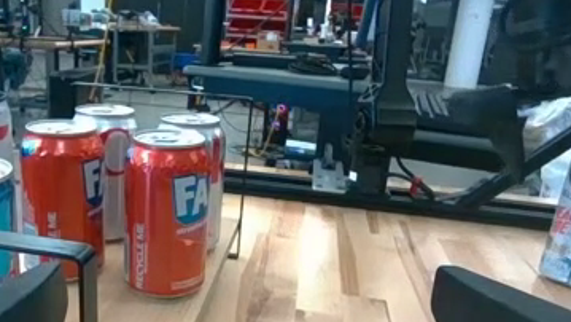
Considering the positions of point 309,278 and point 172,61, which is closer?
point 309,278

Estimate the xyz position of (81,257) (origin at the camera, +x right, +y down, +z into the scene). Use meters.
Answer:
(-0.061, 0.029, 0.147)

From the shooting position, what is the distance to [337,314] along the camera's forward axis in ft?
1.61

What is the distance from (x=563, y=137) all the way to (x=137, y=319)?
0.68 meters

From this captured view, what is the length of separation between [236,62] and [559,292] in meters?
0.93

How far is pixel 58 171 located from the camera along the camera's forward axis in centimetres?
36.0

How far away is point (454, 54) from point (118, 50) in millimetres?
2780

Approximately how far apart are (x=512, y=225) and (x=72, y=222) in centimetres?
65.8

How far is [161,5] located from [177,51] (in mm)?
433

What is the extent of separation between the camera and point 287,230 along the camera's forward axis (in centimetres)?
68.9

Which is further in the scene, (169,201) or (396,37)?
(396,37)

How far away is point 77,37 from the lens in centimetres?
446.5

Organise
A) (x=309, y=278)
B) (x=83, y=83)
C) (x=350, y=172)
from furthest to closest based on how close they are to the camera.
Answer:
(x=83, y=83) > (x=350, y=172) > (x=309, y=278)

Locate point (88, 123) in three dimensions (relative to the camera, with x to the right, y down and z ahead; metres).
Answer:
(-0.158, -0.030, 0.396)

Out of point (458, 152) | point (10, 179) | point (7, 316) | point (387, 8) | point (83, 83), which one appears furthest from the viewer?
point (83, 83)

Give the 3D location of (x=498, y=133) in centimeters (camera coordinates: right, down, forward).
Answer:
(19.9, -2.5, 52.9)

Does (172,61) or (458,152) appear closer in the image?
(458,152)

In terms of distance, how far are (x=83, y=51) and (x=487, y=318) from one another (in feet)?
16.09

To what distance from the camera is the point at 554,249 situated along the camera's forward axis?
0.62 meters

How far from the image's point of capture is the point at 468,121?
52.6cm

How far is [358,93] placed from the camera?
968 millimetres

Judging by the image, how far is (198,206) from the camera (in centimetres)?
37.3

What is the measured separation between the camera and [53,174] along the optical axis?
0.36 meters
